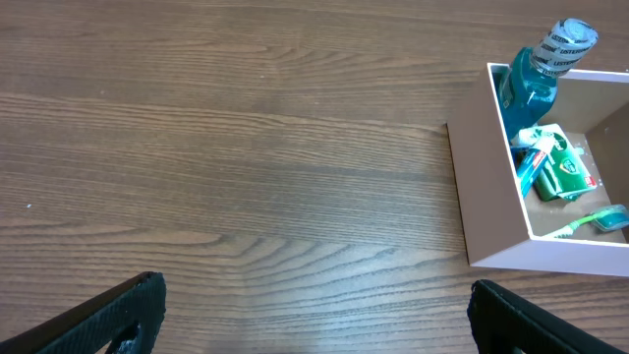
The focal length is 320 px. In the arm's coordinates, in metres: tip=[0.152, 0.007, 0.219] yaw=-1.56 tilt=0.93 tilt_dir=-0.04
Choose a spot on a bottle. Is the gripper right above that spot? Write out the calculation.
Bottle: at (527, 88)
Where the gripper would land: (299, 324)
Gap right in the picture ~ 0.188 m
Gap up in the picture ~ 0.179 m
Picture right, in the arm's axes = (cos(yaw), sin(yaw)) = (cos(-1.56), sin(-1.56)) = (0.011, -1.000)
Picture up, in the arm's axes = (-sin(yaw), cos(yaw)) = (1.000, 0.011)
Move = gap right * picture right + gap up * picture up = 0.188 * (0.011, -1.000) + 0.179 * (1.000, 0.011) = (0.181, -0.186) m
Goal = tip + move = (0.152, 0.007) + (0.181, -0.186) = (0.333, -0.179) m
Length of the move = sqrt(0.181**2 + (-0.186)**2) = 0.260 m
Lined up (within 0.02 m)? 0.260 >= 0.02, so no
